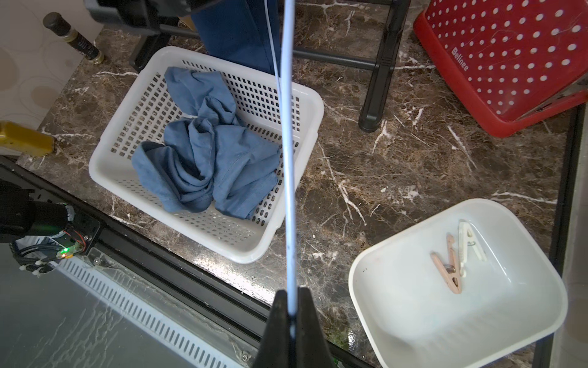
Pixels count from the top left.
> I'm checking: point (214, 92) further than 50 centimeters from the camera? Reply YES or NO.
NO
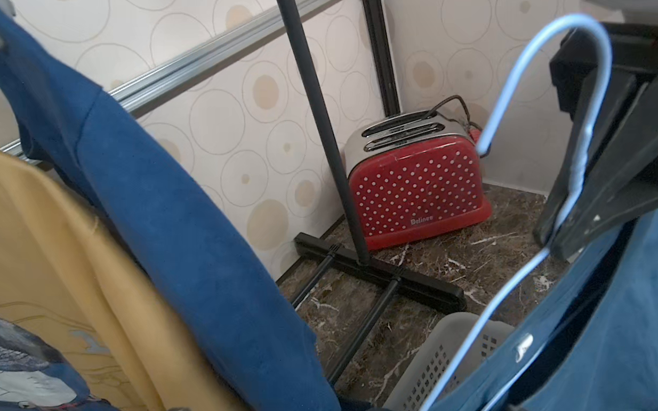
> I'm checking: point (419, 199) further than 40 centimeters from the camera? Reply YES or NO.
YES
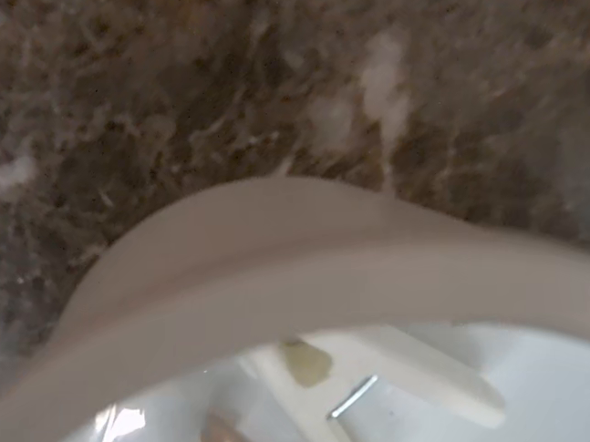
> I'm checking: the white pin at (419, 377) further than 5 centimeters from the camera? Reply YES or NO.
YES
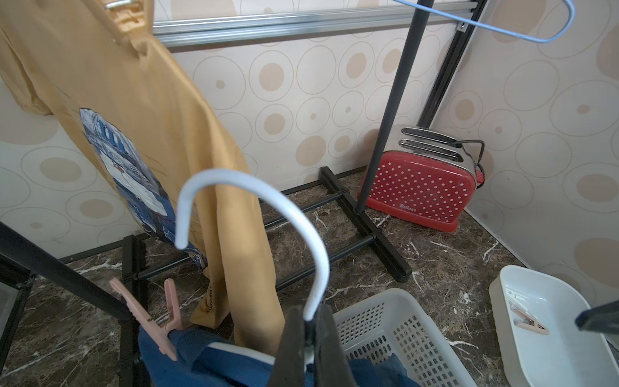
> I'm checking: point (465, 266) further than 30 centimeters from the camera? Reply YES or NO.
YES
